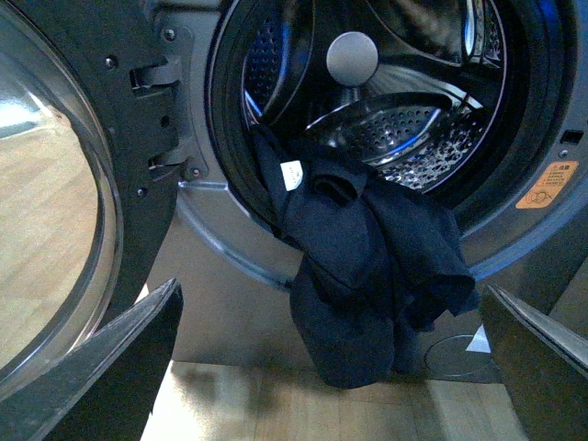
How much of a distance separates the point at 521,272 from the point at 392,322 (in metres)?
0.20

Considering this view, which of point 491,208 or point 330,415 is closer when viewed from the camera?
point 491,208

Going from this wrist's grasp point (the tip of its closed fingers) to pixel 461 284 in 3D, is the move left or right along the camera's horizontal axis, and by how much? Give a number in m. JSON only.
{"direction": "right", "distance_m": 0.185}

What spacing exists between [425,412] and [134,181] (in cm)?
61.2

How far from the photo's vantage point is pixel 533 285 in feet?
1.70

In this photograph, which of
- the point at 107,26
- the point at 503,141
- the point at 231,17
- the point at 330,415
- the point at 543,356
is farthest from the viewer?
the point at 330,415

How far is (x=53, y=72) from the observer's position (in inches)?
9.56

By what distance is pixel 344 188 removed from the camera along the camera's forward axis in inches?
18.93

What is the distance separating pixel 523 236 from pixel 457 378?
321mm

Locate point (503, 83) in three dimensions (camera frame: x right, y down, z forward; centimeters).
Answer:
(24.1, -16.5, 42.0)

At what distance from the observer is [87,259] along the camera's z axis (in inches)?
13.39

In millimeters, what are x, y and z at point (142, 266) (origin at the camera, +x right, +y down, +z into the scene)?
(-169, 46, 409)

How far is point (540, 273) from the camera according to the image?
1.656ft

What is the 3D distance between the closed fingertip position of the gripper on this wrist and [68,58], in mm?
271

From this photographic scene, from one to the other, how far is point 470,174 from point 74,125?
1.477 ft

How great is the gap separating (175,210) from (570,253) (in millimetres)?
522

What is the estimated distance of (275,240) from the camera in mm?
507

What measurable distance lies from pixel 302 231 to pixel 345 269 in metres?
0.07

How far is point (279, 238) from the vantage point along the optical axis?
508 millimetres

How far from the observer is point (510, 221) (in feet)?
1.53

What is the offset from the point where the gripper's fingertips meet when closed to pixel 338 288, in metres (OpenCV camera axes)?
(0.046, 0.060, 0.359)

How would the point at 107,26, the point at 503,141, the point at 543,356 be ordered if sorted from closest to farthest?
the point at 543,356, the point at 107,26, the point at 503,141

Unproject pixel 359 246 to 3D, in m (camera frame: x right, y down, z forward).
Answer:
(0.080, 0.026, 0.449)

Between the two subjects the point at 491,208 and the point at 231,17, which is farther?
the point at 491,208

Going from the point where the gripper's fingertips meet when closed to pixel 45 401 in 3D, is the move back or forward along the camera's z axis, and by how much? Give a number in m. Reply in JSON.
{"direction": "back", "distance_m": 0.042}

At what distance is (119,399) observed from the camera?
0.237 ft

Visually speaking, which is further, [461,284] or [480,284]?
[480,284]
